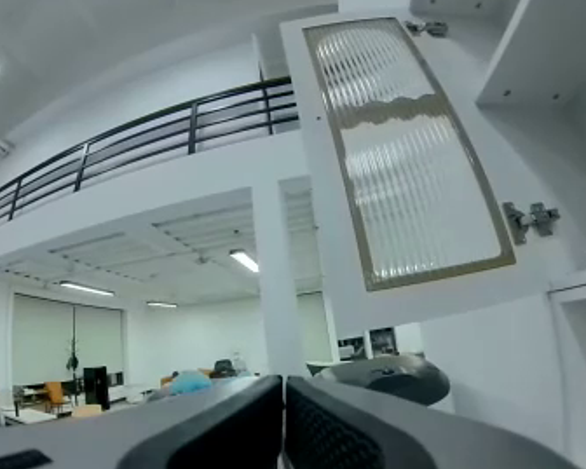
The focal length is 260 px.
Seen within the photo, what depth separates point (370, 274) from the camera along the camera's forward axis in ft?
1.050

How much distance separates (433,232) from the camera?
1.062 feet

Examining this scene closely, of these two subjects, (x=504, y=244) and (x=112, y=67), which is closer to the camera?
(x=504, y=244)

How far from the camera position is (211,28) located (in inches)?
113.56

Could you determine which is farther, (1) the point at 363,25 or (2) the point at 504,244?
(1) the point at 363,25

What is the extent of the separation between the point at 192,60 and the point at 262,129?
6.525 feet

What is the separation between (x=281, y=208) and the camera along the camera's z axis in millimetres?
1944

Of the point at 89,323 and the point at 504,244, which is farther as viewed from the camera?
the point at 89,323

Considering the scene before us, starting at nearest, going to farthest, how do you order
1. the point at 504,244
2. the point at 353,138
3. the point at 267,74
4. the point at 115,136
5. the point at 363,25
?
the point at 504,244, the point at 353,138, the point at 363,25, the point at 115,136, the point at 267,74

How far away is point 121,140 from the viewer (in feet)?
8.817

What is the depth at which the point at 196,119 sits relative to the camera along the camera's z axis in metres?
2.593

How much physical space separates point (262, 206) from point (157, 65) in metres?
3.044

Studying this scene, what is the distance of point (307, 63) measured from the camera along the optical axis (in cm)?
46.0

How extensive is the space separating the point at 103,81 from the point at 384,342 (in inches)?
310.06

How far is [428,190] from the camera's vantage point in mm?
343

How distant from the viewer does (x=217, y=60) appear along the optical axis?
3216 millimetres

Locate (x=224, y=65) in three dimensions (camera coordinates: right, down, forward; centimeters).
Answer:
(-91.0, -227.4, 316.4)

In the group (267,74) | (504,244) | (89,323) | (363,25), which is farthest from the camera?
(89,323)

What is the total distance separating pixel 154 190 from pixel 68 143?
2.592 m

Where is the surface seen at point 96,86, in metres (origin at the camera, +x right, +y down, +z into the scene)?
(-2.956, -2.293, 3.185)

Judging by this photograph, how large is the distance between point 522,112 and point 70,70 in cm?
490.8

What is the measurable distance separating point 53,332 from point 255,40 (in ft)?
20.726

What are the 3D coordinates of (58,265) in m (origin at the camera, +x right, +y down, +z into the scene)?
(-3.639, 0.444, 3.270)
